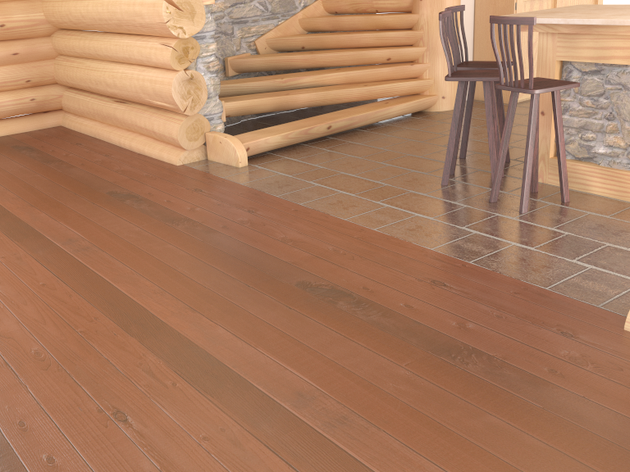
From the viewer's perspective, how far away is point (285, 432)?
2.86 metres

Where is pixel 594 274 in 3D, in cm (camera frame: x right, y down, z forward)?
(155, 21, 414)

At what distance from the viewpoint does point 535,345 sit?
11.2 feet

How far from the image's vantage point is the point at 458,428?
285 centimetres

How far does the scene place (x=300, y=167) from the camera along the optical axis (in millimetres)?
6595

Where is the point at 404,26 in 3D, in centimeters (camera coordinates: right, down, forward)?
(104, -245, 857)

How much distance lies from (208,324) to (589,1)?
774 cm

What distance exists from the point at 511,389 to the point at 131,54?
5.43 metres

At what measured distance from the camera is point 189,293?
412cm

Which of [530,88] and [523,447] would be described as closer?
[523,447]

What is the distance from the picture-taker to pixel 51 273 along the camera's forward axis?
4.49 metres

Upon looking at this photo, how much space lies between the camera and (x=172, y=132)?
22.5ft

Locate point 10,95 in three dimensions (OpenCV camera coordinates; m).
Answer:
(-3.71, -1.71, 8.66)

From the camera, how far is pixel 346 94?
7.98m

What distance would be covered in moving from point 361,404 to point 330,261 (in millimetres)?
1553

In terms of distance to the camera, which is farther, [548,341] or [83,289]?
[83,289]

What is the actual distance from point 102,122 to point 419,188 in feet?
13.8

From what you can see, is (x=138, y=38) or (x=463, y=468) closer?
(x=463, y=468)

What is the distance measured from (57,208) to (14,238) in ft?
2.26

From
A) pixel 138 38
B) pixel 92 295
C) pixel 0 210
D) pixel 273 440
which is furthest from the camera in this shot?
pixel 138 38

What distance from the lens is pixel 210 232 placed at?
16.7ft

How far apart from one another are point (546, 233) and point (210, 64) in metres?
3.63

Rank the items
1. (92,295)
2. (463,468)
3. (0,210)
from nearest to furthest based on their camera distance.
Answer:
(463,468) < (92,295) < (0,210)
